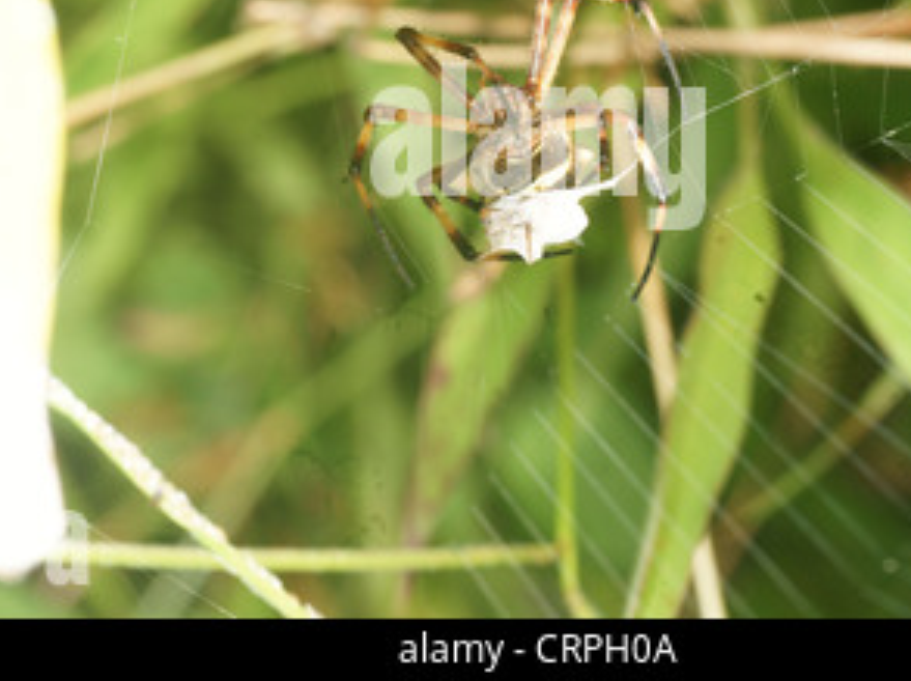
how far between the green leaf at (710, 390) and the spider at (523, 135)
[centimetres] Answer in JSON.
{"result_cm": 4.1}
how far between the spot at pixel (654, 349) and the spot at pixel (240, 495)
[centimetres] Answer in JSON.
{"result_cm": 6.5}
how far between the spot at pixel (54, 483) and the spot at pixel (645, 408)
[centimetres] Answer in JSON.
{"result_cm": 7.9}
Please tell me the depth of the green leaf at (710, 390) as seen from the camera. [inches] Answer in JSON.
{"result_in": 9.1}
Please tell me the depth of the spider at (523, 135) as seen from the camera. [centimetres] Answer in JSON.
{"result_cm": 21.9}
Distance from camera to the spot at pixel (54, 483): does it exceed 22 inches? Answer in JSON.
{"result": false}
